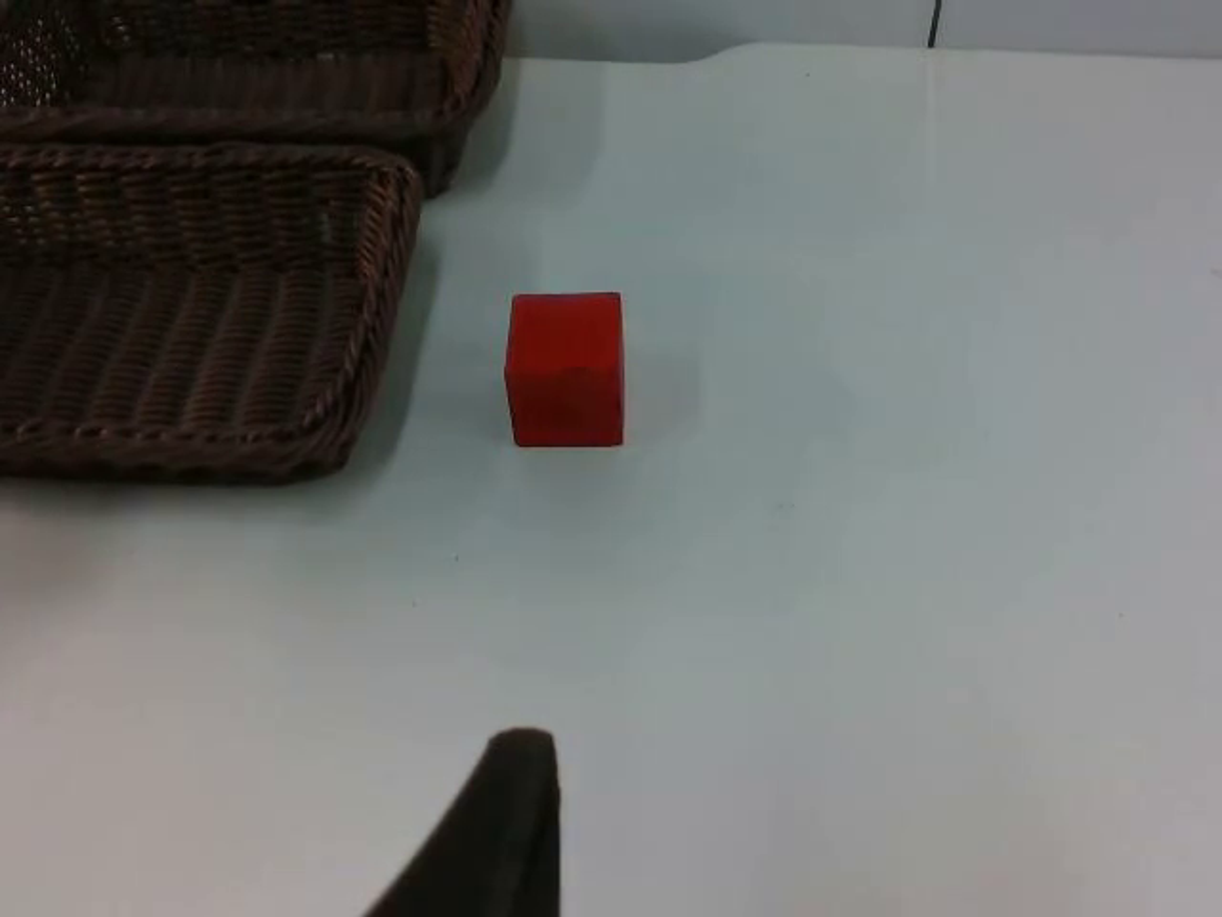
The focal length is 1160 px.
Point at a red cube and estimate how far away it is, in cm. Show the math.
Position in the image: (568, 369)
Endpoints: (564, 295), (564, 446)
Size in the image = 446 - 295 = 151 px
Physical size ≈ 6.6 cm
Distance = focal length × physical size / size in the image = 1160 × 6.6 / 151 = 50.7 cm
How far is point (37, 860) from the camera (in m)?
0.405
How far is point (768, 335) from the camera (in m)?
0.562
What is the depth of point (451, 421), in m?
0.533
